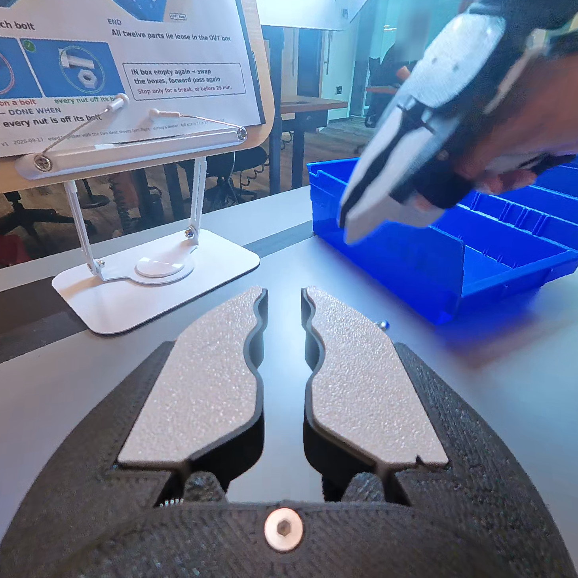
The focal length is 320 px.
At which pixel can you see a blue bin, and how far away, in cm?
(481, 260), 46.2 cm

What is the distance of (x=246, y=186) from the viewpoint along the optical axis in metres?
3.00

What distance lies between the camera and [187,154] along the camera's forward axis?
13.35 inches

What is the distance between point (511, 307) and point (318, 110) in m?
2.02

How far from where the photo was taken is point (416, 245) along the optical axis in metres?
0.34

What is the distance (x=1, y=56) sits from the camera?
23.4cm

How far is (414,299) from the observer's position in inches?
14.33

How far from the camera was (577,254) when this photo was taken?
0.38 metres

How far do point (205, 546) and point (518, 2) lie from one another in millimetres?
250

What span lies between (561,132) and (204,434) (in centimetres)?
25.3

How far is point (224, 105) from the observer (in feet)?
1.17

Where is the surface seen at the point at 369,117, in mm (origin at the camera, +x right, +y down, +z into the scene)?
(943, -1999, 3949)

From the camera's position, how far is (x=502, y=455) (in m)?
0.06

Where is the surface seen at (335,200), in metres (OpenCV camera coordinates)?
(0.063, -0.118, 0.450)

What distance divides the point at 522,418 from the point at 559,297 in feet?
0.73
